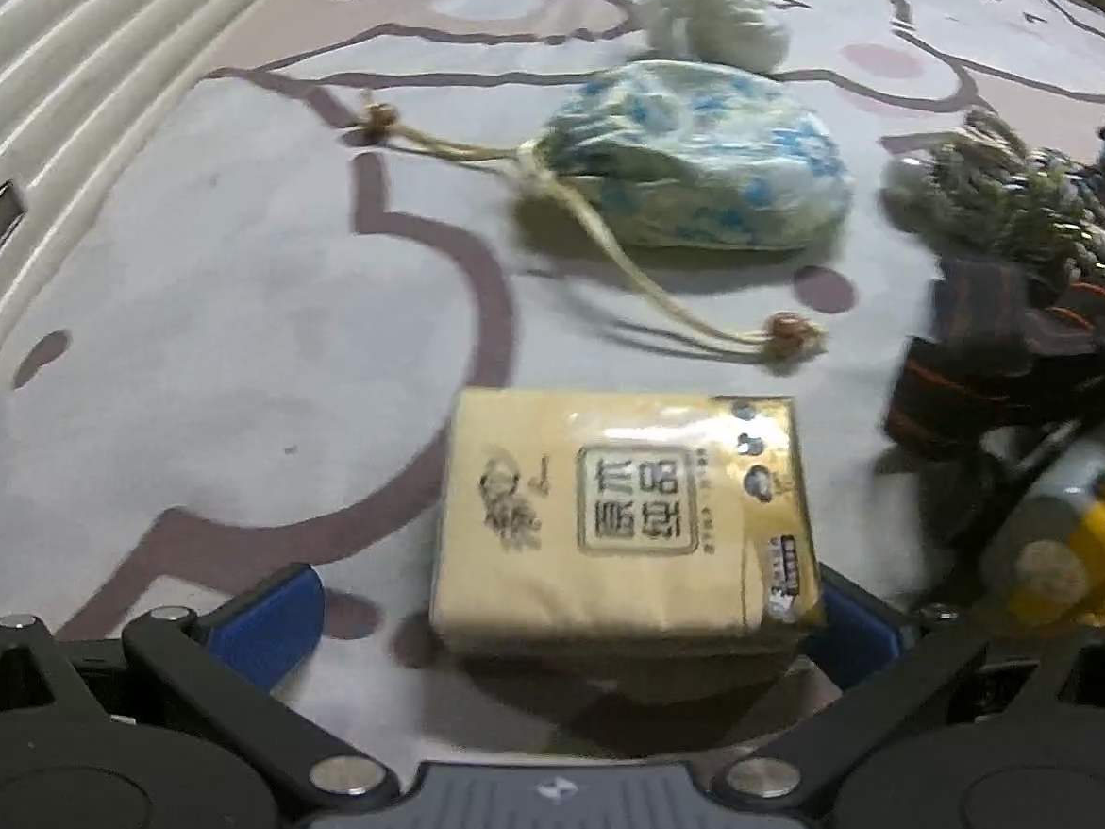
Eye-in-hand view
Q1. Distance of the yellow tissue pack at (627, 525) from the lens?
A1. 12.8 centimeters

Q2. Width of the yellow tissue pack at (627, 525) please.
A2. 6.8 centimeters

